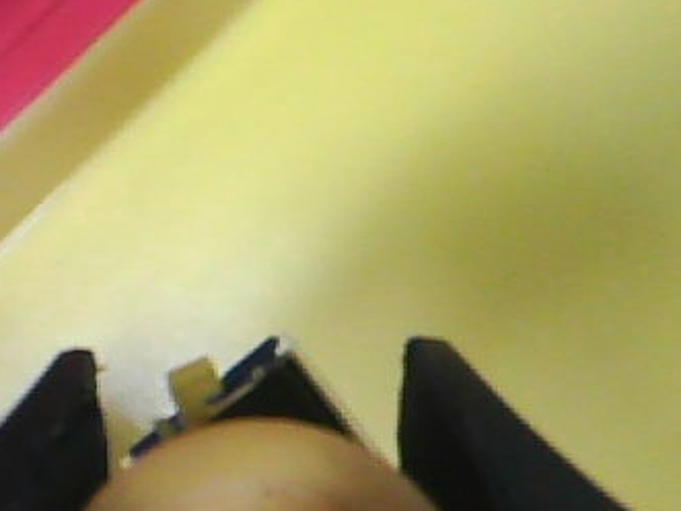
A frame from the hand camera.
In camera coordinates, the point at (40, 417) has a depth of 9.7 cm.
The camera sees the point at (25, 79) at a depth of 23.5 cm.
Measured from the camera, the point at (223, 93) is 26.5 cm away.
As the crow flies, the point at (186, 472) to the point at (593, 275) is 18.7 cm.
The depth at the point at (198, 153) is 26.3 cm.
For the point at (593, 275) versus the point at (186, 472), the deeper object is the point at (593, 275).
From the viewpoint of this photo, the point at (276, 258) is 26.1 cm away.
